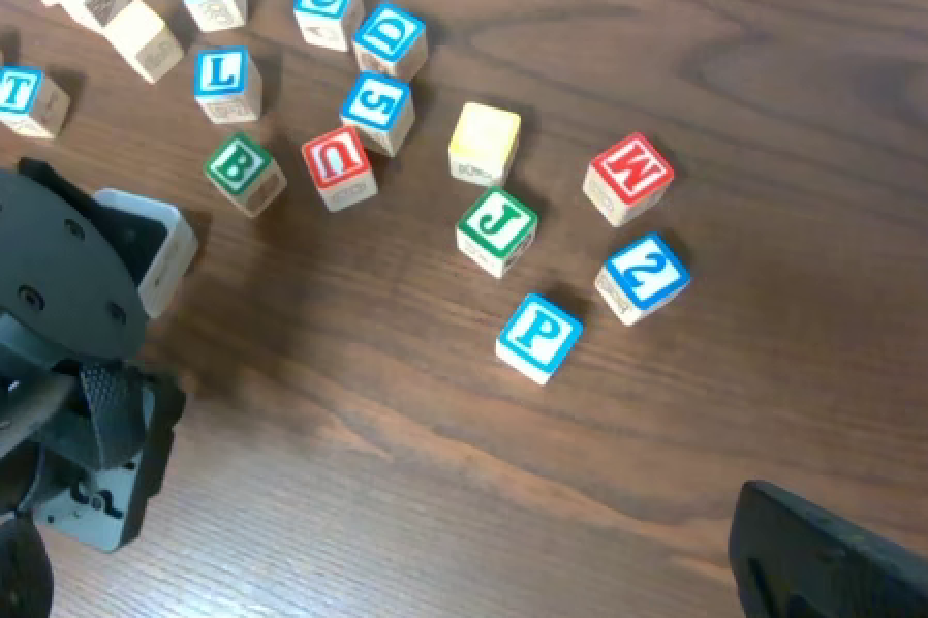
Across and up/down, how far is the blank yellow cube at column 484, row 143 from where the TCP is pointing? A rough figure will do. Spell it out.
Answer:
fifty-seven millimetres to the right, eight millimetres up
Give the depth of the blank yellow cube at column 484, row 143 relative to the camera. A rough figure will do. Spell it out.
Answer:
three hundred forty-five millimetres
